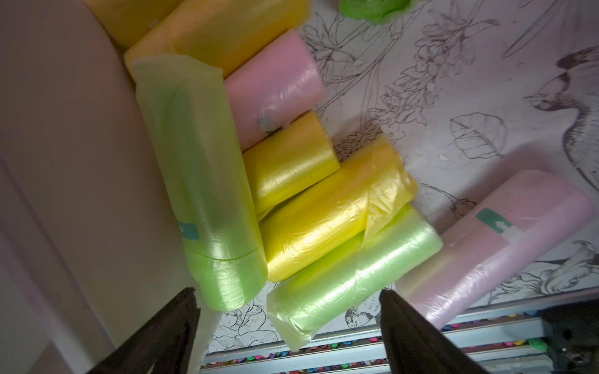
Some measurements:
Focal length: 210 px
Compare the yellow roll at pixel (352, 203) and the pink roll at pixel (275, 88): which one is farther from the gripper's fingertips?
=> The pink roll
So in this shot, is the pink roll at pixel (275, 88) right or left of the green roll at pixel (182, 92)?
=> Right
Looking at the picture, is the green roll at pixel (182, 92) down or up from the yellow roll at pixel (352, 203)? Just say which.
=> Up
